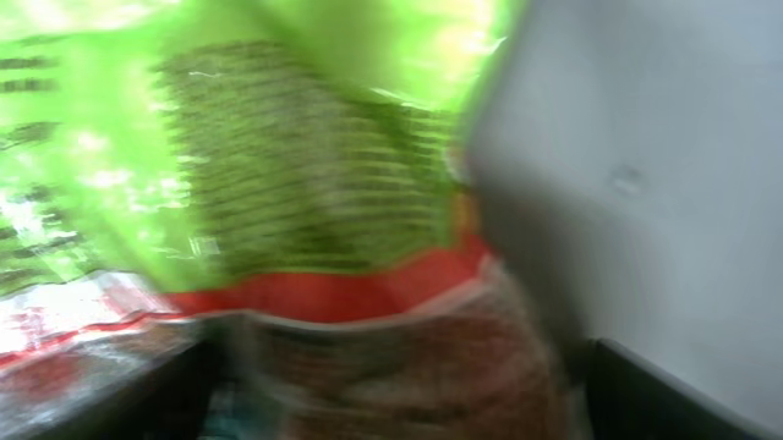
Approach-axis distance from fingertips to the green packet at (229, 127), please. I need it in cm. Answer: 3.3
left/right + up/down from the tool axis to the green packet at (229, 127)
I need it in cm. Answer: 4.2 to the left, 4.9 up
